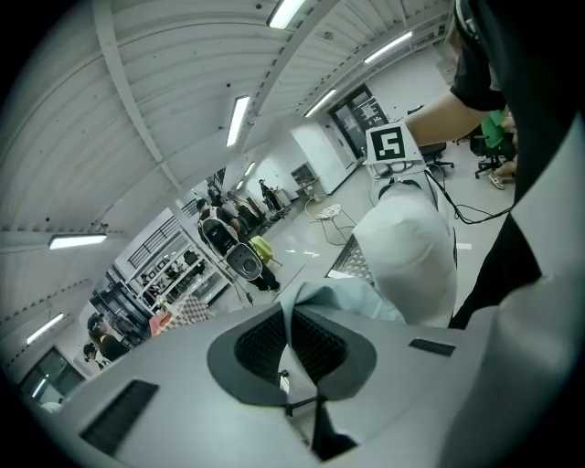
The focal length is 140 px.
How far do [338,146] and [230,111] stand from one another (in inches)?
162.48

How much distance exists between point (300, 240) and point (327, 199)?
187.9 centimetres

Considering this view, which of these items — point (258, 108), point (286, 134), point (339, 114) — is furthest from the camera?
point (339, 114)

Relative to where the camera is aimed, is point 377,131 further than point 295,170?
No

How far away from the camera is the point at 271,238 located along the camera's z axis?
4296mm

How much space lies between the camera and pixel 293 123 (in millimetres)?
3572

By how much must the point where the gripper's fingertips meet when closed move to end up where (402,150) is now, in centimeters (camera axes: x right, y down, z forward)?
(17.3, -18.8, 5.3)

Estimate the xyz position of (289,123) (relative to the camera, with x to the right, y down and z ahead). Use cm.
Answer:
(-0.8, -332.5, 349.4)

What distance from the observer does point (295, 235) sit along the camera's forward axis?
11.008 ft

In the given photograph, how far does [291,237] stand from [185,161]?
304.9 cm

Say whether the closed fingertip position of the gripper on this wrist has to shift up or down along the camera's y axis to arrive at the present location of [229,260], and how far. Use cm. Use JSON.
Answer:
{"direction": "down", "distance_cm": 26.0}

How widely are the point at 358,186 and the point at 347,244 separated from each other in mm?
3203

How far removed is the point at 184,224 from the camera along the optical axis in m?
3.061

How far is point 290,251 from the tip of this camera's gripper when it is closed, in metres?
2.759

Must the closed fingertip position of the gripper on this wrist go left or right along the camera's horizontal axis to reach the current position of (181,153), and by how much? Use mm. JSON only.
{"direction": "left", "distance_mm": 2104}

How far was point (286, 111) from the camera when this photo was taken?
3.204 meters

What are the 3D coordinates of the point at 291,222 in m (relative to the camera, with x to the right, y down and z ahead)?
(0.048, -0.371, 4.372)

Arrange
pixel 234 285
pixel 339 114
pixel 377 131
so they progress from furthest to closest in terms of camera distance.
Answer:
pixel 339 114
pixel 234 285
pixel 377 131

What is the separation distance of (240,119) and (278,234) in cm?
310.3

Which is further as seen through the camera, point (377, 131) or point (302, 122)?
point (302, 122)

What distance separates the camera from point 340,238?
219.1cm

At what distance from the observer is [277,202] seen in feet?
18.414

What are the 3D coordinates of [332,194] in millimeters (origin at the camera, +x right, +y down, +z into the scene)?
(1369, -1286, 4225)

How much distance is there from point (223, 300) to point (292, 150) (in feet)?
15.083

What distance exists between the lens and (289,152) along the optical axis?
406.9cm

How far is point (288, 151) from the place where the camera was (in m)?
4.069

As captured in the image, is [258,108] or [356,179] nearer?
[258,108]
